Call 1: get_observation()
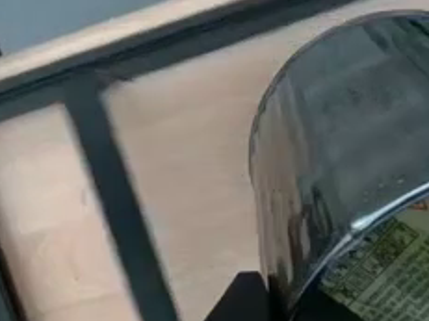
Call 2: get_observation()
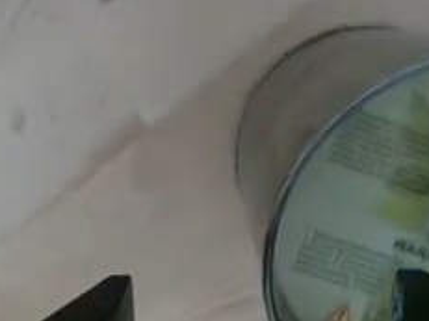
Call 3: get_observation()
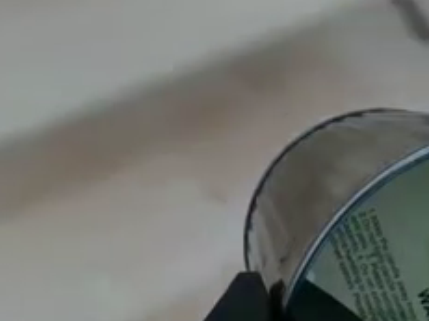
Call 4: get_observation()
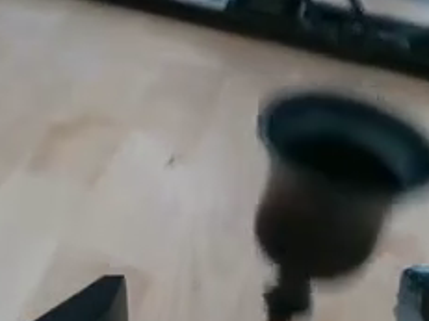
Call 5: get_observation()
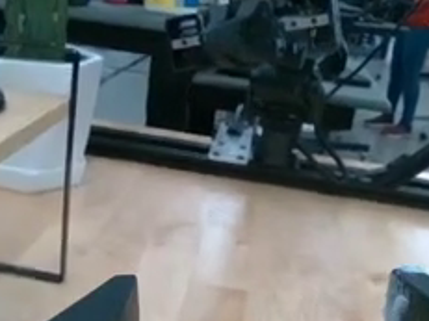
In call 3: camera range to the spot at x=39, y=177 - 0.403 m.
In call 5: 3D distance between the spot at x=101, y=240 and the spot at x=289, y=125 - 0.314 m.
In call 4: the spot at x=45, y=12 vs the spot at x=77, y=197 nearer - The spot at x=77, y=197.
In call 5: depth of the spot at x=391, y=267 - 0.576 m.
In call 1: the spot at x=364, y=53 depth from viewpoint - 0.136 m.
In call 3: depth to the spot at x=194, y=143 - 0.430 m.
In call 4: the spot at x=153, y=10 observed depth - 0.524 m.
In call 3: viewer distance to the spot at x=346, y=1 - 0.312 m.
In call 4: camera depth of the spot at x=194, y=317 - 0.276 m.
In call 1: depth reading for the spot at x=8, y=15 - 1.162 m.
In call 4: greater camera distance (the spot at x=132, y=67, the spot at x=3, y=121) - The spot at x=132, y=67.
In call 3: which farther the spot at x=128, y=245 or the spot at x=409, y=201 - The spot at x=128, y=245.
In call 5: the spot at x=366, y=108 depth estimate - 1.054 m.
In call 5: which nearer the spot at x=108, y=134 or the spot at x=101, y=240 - The spot at x=101, y=240.
